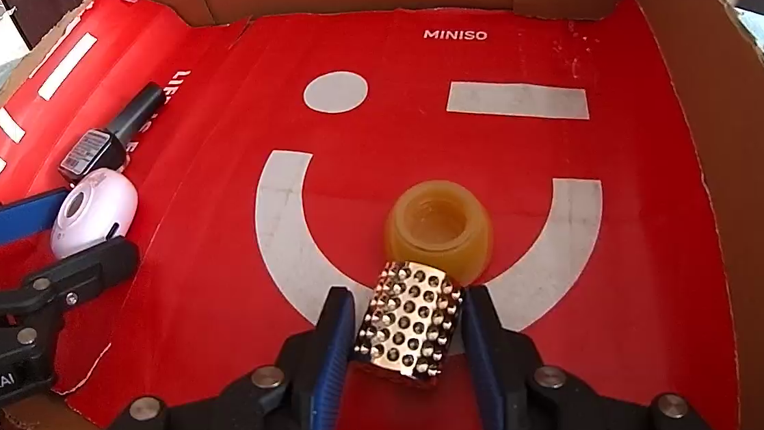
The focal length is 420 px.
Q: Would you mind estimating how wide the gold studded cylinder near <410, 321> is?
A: 2.4 cm.
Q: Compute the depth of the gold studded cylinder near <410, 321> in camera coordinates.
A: 10.7 cm.
